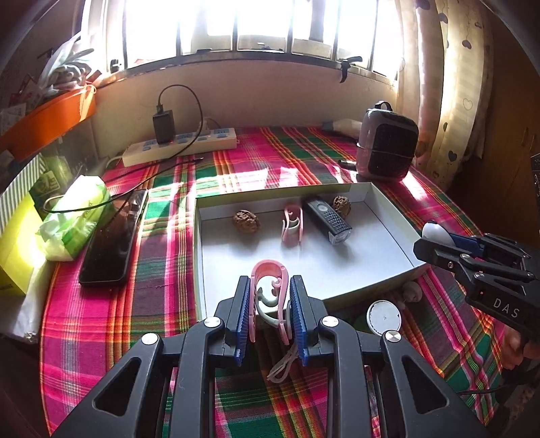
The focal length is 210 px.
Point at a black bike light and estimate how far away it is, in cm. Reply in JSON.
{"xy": [327, 221], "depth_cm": 22.5}
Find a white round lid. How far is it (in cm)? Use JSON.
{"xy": [384, 317], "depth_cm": 13.8}
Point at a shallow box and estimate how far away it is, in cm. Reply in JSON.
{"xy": [391, 215], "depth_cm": 24.1}
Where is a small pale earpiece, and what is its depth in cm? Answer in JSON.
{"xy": [412, 291], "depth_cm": 16.7}
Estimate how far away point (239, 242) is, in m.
0.225
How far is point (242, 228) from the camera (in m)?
0.222
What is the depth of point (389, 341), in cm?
5.9
